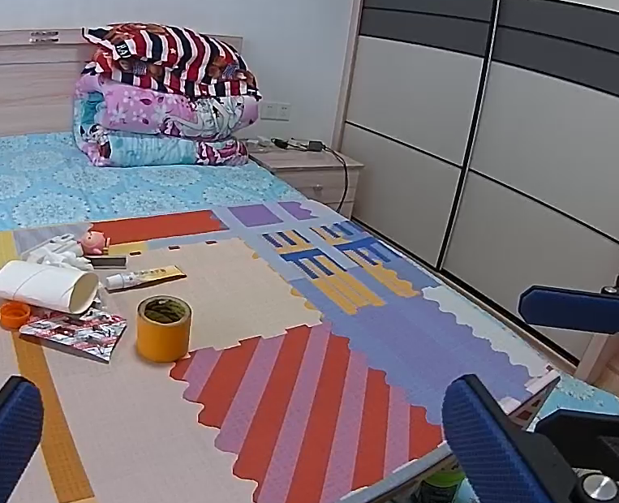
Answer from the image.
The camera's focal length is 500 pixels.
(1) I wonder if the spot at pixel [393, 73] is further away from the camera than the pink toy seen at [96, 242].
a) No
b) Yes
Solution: b)
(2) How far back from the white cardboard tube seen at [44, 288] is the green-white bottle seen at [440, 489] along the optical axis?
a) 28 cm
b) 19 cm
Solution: b)
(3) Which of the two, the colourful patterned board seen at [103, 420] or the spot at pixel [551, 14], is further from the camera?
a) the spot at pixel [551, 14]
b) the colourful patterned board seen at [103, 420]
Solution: a)
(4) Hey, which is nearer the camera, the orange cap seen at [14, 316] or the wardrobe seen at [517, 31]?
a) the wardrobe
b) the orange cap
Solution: b)
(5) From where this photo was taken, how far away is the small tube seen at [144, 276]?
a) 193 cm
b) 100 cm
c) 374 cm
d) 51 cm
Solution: d)
